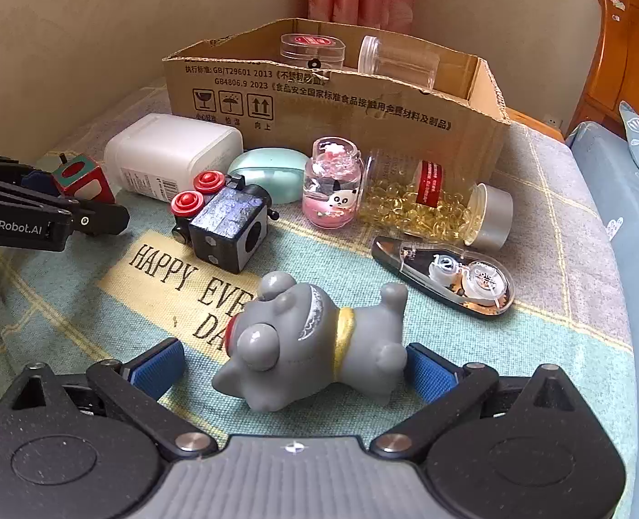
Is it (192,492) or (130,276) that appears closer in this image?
(192,492)

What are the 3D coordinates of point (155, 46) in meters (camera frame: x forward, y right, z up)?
(0.363, -0.221, 0.298)

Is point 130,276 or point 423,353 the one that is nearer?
point 423,353

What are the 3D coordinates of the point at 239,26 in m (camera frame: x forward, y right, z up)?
(0.512, -0.139, 0.435)

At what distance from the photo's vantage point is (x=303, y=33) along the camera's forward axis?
381mm

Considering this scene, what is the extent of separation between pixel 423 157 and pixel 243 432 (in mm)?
189

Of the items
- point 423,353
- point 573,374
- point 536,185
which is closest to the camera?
point 423,353

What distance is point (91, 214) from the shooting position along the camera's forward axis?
0.510 feet

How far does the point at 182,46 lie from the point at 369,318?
1.643ft

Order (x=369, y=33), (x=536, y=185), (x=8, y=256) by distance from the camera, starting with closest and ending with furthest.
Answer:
1. (x=8, y=256)
2. (x=536, y=185)
3. (x=369, y=33)

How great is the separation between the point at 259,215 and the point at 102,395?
5.03 inches

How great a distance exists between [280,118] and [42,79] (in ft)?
0.91

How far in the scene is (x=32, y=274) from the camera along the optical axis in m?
0.17

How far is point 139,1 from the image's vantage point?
295 millimetres

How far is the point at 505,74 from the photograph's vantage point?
1.07 m

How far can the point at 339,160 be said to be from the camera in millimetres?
180

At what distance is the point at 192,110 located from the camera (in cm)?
24.1

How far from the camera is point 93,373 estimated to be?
0.07 m

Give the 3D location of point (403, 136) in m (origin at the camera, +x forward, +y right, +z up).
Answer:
(0.203, 0.055, 0.078)

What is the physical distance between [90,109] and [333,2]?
1.909 feet

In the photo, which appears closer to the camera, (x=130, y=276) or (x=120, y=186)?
(x=130, y=276)

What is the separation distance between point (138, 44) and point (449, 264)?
1.464 ft

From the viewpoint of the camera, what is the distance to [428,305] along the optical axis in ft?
0.58
